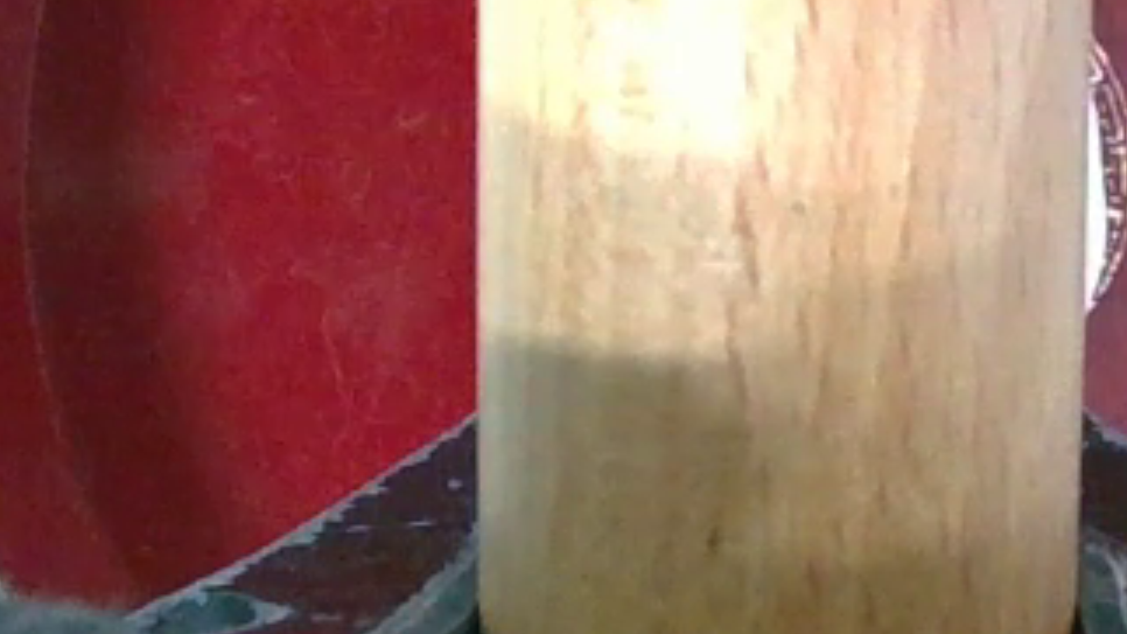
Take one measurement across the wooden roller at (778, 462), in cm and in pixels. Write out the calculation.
Real span ≈ 3.4 cm
Endpoints: (481, 462), (1076, 462)
Apparent span = 1076 - 481 = 595 px
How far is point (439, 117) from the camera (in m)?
0.226
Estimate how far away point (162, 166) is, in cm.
21.5
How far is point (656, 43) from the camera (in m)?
0.077
